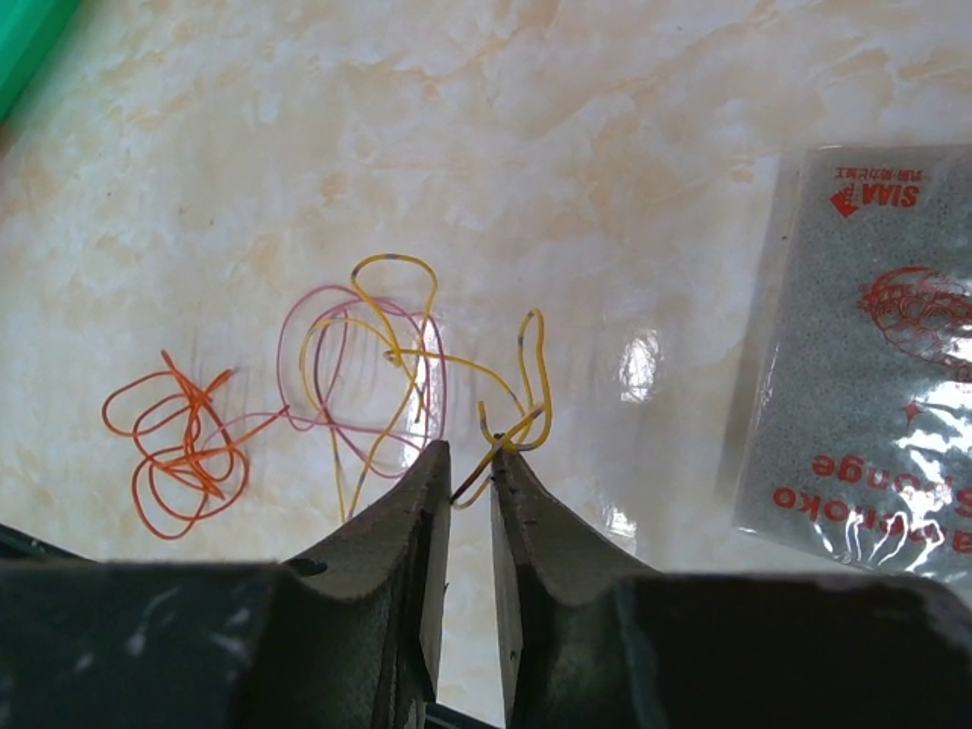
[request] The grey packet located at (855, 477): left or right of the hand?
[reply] right
